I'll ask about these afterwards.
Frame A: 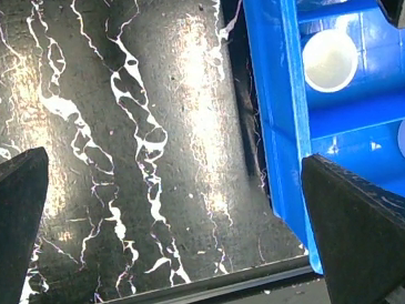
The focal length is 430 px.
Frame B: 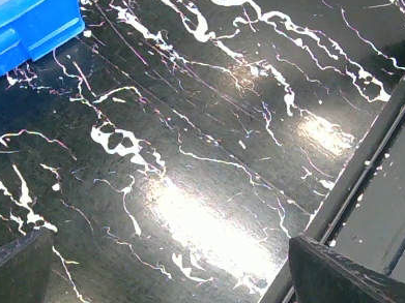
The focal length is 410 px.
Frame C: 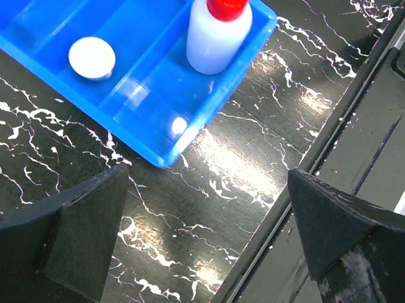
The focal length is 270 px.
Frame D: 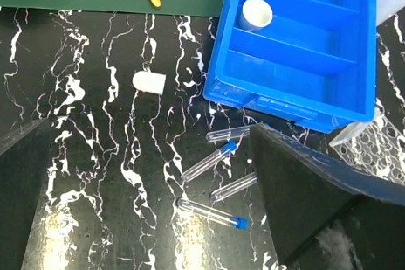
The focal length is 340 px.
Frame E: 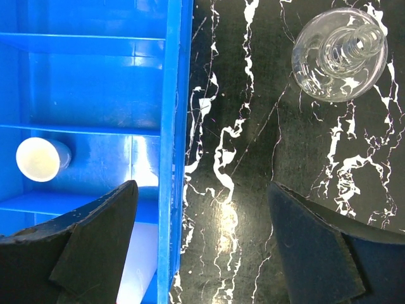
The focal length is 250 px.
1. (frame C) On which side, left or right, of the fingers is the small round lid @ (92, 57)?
left
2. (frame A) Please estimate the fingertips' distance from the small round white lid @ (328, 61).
about 20.2 centimetres
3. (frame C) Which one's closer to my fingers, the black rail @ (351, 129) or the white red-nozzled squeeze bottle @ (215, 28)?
the white red-nozzled squeeze bottle
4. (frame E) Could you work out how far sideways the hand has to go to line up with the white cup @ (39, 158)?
left by 16.7 centimetres
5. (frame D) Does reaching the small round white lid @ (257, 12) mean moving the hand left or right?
right
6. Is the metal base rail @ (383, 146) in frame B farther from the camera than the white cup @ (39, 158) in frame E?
yes
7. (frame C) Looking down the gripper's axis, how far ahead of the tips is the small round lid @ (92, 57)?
about 17.7 centimetres
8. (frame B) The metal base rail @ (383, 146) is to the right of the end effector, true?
yes
